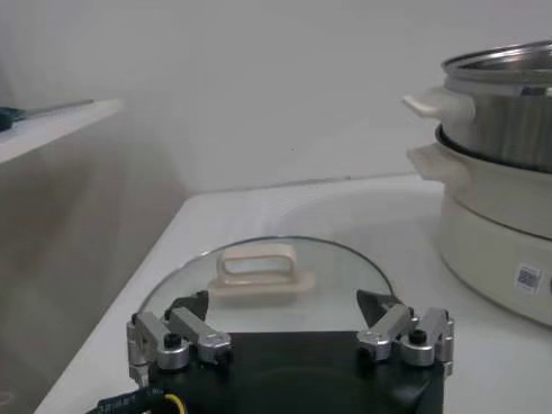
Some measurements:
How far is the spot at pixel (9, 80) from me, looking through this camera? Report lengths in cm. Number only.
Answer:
67.7
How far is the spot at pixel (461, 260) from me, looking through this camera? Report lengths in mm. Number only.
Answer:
373
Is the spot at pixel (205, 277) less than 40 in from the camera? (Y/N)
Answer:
Y
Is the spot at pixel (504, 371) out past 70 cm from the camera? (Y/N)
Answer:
N
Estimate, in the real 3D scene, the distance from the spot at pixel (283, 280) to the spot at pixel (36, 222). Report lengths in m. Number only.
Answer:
0.668
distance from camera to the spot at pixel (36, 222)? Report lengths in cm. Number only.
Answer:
78.5
